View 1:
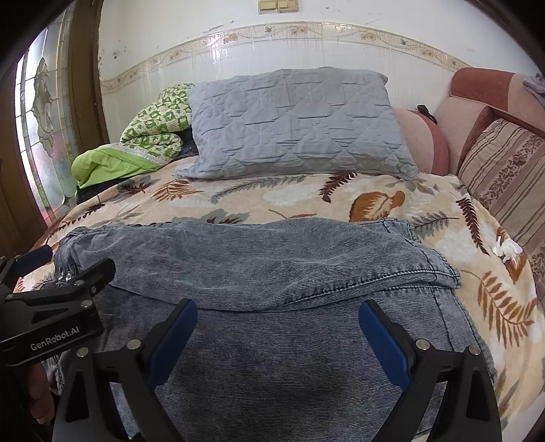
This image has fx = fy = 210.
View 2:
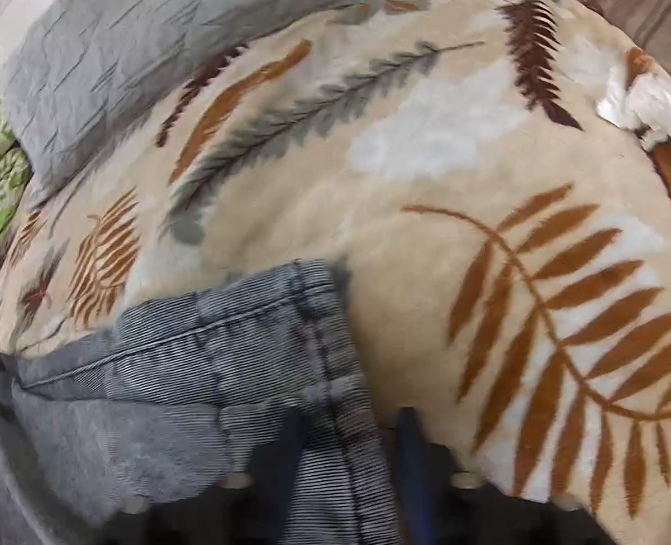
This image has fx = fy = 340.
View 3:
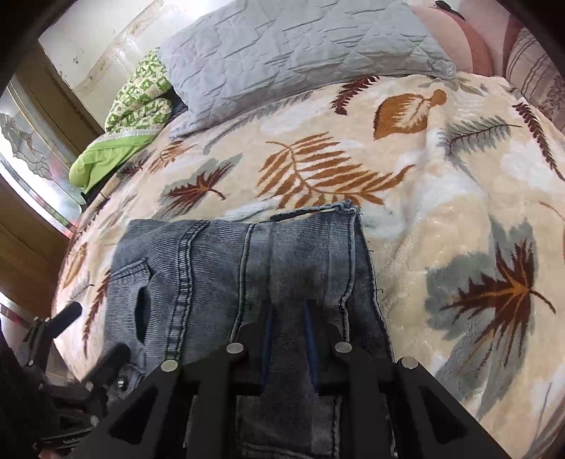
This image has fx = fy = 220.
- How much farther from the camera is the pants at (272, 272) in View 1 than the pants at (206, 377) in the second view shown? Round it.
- 8 centimetres
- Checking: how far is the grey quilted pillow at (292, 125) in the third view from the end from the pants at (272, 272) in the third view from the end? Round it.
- 41 centimetres
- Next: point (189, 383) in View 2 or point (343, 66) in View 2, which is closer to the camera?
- point (189, 383) in View 2
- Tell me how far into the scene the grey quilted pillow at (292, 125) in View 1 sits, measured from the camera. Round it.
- 47 centimetres
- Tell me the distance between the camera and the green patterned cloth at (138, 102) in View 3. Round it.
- 43 centimetres
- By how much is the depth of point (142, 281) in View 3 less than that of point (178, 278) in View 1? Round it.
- 6 centimetres
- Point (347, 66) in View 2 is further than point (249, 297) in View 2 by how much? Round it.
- 11 centimetres
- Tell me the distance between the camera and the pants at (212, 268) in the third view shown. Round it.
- 13 centimetres
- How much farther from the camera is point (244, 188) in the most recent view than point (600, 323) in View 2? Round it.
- 13 centimetres
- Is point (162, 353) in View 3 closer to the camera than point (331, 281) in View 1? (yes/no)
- yes
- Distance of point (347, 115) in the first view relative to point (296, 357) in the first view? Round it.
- 55 centimetres
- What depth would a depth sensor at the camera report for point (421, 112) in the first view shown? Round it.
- 62 centimetres
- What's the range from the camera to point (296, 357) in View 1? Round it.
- 16 centimetres
